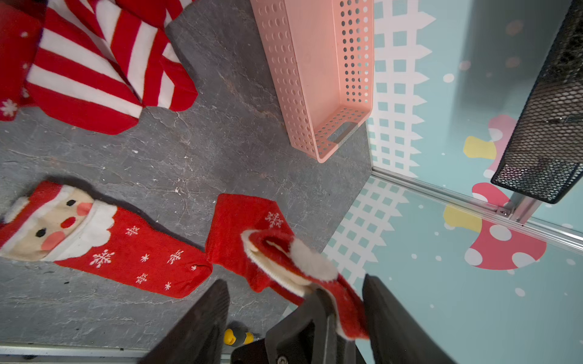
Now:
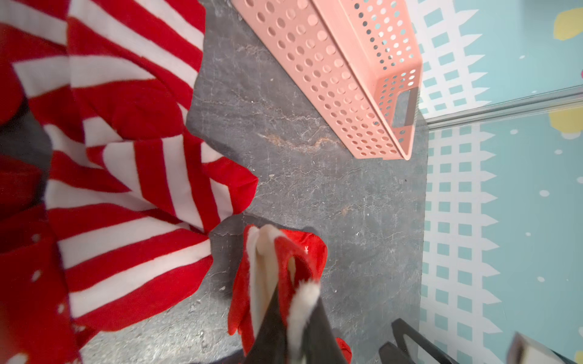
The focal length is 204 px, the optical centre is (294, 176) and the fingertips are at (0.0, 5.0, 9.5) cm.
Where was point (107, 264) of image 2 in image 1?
[64, 66]
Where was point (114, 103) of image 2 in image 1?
out of view
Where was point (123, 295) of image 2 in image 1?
[64, 94]
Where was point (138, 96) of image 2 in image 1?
out of view
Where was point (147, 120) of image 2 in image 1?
[138, 4]
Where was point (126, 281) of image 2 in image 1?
[71, 87]
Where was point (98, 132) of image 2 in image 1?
out of view
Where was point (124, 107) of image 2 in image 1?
out of view
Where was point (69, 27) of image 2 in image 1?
out of view
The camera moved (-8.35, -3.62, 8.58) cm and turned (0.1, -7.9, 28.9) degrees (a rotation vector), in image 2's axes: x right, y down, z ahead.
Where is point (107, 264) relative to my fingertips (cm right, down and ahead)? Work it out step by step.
Same point in image 1: (64, 66)
Lens distortion: small, but non-square pixels can throw off triangulation
Depth by eye: about 11.9 cm
Right of the camera: about -10.9 cm
Down from the camera: about 4.8 cm
From the fingertips = (right, down, depth) - fingertips = (-10.9, 4.8, 11.9) - (0.0, 5.0, 9.5) = (-10.9, -0.2, 2.4) cm
Between the fingers? no
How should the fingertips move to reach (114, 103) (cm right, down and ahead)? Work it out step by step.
Same point in image 1: out of view, so can't triangulate
Depth by eye: about 12.6 cm
Right of the camera: about -11.1 cm
Down from the camera: about -4.3 cm
From the fingertips = (right, down, depth) - fingertips = (-11.1, -4.3, 12.6) - (0.0, 5.0, 9.5) = (-11.1, -9.3, 3.1) cm
Between the fingers? no
